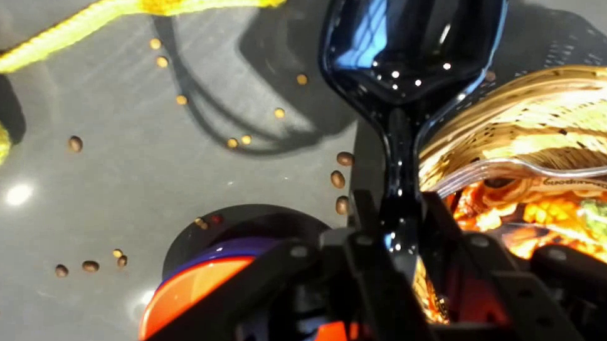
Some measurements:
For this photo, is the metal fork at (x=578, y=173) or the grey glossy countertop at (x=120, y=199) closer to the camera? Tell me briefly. The closer one is the metal fork.
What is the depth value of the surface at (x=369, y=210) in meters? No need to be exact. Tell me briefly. About 0.15 metres from the camera.
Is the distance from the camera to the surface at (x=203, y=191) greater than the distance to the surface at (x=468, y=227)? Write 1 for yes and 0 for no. 1
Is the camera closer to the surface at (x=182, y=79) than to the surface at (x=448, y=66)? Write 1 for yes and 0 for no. 0
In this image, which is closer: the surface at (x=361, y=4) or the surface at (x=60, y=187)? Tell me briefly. The surface at (x=361, y=4) is closer to the camera.
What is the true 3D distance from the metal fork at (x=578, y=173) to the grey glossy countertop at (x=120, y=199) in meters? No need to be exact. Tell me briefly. Around 0.27 metres.
